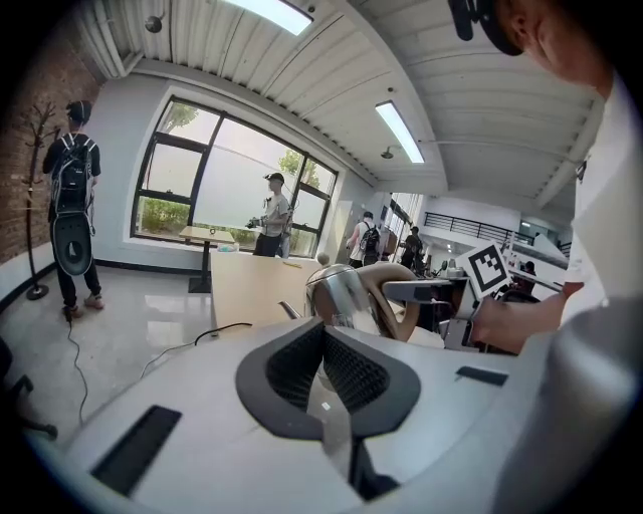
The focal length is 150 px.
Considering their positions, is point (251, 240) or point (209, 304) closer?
point (209, 304)

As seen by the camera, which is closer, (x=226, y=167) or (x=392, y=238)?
(x=226, y=167)

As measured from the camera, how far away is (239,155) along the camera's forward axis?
2.04 metres

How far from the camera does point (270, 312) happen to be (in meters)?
0.53

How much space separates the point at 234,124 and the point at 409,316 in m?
3.11

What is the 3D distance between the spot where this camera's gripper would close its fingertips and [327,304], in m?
0.09

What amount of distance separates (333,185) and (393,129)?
81.61 inches

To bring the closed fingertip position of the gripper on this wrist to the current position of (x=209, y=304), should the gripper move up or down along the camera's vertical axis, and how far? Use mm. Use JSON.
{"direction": "down", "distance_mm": 508}

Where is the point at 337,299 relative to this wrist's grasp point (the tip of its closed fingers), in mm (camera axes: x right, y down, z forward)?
(12, 7, 87)

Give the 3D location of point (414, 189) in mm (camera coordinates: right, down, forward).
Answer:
(2164, -1540, 3076)

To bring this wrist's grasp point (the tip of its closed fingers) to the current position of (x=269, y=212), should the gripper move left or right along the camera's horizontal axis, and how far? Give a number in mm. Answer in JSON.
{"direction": "left", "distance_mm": 676}

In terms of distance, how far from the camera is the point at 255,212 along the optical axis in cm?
254.2

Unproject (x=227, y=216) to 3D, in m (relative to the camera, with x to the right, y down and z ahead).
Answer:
(-1.572, -0.641, 2.249)

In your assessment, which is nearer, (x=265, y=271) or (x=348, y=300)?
(x=348, y=300)

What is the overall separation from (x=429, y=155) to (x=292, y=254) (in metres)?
3.29

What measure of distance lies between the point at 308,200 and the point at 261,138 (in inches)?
59.42

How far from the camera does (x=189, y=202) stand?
1745 millimetres

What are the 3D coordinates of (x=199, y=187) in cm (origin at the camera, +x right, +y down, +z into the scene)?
(-181.6, -100.3, 177.6)

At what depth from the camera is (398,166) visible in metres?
2.77

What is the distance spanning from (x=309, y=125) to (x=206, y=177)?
191.5cm

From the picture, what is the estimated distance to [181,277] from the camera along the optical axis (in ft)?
5.49

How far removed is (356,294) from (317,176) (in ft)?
11.17

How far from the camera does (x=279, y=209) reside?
1.83m

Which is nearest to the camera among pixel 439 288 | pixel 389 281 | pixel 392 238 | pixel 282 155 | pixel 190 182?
pixel 439 288

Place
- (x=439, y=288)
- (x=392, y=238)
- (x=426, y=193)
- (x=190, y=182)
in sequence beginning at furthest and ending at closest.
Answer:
(x=392, y=238), (x=426, y=193), (x=190, y=182), (x=439, y=288)

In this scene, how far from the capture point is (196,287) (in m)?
1.58

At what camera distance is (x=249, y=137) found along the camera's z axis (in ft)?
6.62
